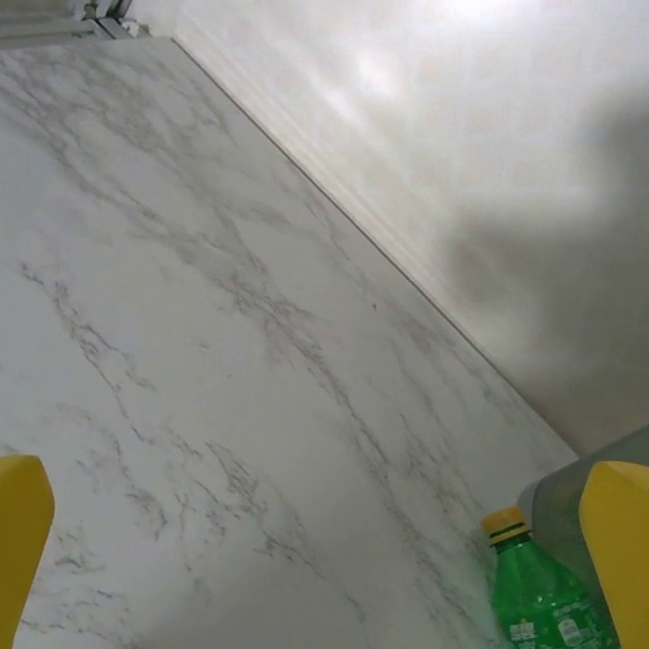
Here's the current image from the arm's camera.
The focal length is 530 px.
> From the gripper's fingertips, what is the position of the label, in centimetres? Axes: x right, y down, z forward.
(16.0, 15.7, 22.7)
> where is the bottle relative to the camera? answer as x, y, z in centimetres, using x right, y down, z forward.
(14.8, 18.0, 33.0)
